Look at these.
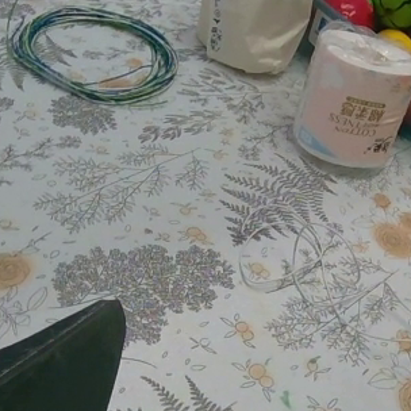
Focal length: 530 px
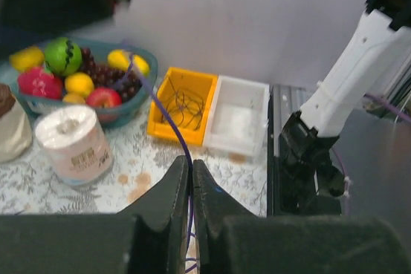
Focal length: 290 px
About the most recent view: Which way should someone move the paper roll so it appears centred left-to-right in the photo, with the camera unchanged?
Right
